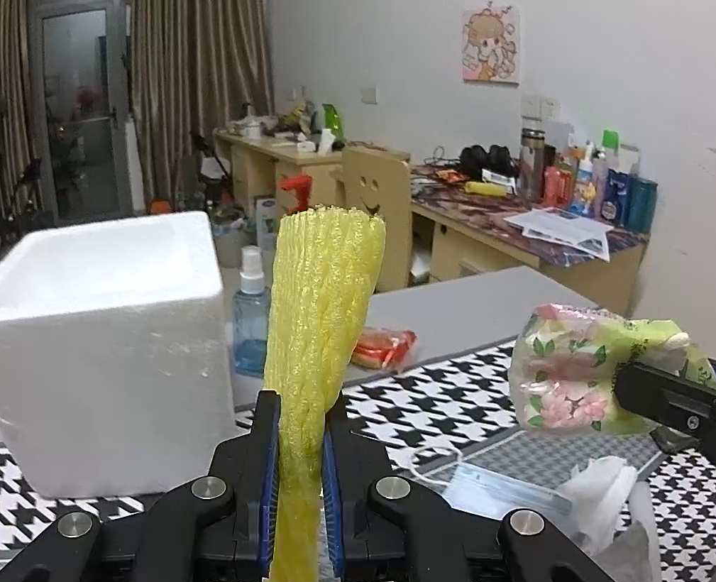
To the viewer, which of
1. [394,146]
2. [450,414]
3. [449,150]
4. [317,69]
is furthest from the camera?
[317,69]

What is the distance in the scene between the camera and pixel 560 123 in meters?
1.240

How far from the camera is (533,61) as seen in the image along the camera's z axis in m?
1.283

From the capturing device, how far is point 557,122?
124.8cm

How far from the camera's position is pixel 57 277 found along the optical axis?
1.052ft

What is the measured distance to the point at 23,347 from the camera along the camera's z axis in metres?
0.196

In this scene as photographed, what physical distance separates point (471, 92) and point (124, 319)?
1.707m

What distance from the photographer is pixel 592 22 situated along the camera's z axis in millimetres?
1032

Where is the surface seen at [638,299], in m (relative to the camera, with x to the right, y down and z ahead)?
(0.861, 0.027, 1.137)

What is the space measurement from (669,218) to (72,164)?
4.031 m

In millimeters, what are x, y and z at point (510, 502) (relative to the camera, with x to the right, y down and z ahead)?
(106, 140, 257)

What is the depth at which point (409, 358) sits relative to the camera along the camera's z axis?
0.470 metres

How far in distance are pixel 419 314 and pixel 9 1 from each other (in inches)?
156.30

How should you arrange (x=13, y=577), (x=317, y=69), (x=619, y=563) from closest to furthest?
(x=13, y=577) < (x=619, y=563) < (x=317, y=69)

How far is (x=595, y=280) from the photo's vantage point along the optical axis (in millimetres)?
948

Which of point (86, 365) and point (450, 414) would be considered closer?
point (86, 365)

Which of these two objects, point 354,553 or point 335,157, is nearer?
point 354,553

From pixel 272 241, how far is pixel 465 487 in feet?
8.188

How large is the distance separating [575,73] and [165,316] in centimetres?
143.3

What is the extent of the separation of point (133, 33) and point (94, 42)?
1.251ft

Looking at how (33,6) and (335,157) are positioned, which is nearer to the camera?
(335,157)

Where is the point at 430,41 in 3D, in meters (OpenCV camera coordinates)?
(0.354, -1.100, 1.707)

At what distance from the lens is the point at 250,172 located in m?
2.574
